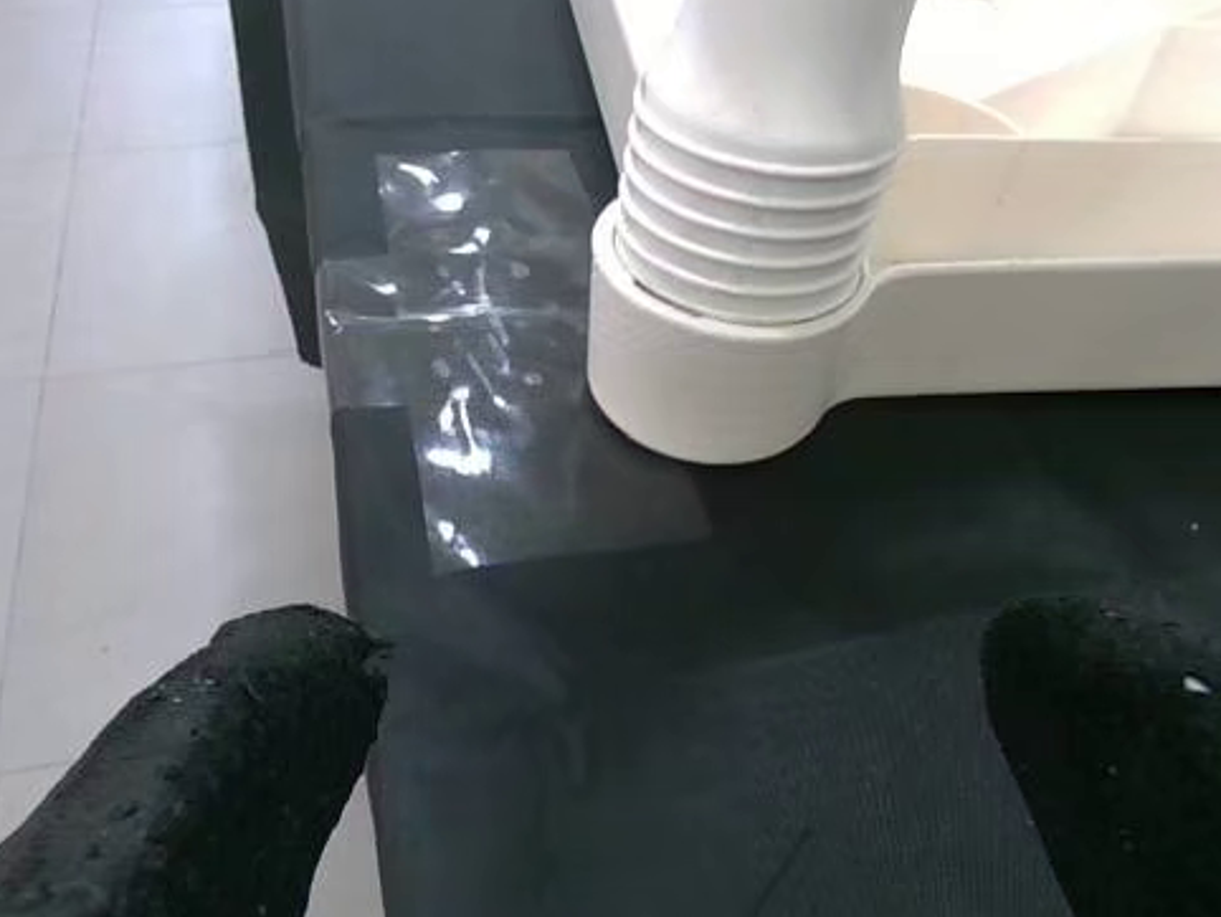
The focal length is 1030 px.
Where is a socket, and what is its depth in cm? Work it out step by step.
Position in the image: (708, 391)
Edge pixels: (592, 316), (834, 397)
Apparent size = √((834 - 592)² + (397 - 316)²) = 255 px
Actual size ≈ 5.9 cm
Distance from the camera = focal length × actual size / apparent size = 1030 × 5.9 / 255 = 23.8 cm
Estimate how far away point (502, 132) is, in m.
0.319
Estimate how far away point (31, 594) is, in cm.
105.4
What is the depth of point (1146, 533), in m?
0.240
